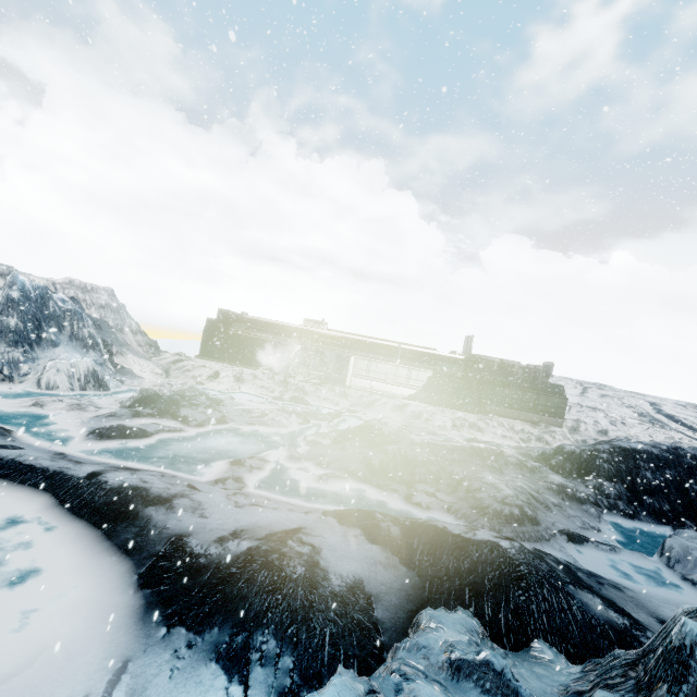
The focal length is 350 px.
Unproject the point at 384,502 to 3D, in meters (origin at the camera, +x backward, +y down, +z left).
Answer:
(-11.77, 5.20, -1.23)

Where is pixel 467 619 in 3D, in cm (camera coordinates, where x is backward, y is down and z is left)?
(-604, 469, -207)

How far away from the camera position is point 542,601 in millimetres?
6668

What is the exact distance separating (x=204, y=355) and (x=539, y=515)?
2888 centimetres

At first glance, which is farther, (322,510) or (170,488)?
(322,510)

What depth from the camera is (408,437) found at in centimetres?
1534

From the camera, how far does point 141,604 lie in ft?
19.1

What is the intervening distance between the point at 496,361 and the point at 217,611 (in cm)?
3023

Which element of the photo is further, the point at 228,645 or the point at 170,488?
the point at 170,488

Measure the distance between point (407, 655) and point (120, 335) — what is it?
28.6m

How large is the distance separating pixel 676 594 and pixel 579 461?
8303 mm

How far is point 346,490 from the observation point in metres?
12.2

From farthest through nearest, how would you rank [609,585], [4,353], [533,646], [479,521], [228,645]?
[4,353], [479,521], [609,585], [533,646], [228,645]

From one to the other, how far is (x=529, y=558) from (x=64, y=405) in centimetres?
1742

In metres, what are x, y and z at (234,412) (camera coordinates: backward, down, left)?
(-18.78, 3.43, 6.13)

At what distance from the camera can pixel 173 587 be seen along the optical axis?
6105mm

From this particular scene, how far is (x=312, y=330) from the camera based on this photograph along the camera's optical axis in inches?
1342

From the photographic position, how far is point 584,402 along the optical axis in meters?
41.8

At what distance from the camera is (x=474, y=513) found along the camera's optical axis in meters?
11.4

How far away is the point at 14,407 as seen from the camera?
44.9 feet

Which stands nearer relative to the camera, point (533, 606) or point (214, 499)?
point (533, 606)

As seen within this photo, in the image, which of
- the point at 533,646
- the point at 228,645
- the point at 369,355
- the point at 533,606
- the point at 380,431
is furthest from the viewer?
the point at 369,355

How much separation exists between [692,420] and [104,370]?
195 ft
